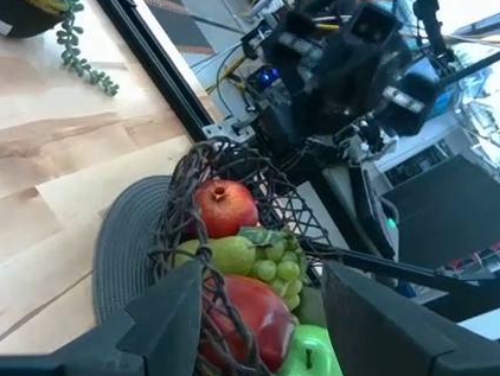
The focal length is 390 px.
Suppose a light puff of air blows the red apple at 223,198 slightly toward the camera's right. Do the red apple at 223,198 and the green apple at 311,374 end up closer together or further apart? closer together
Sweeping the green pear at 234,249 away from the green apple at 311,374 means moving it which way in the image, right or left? left
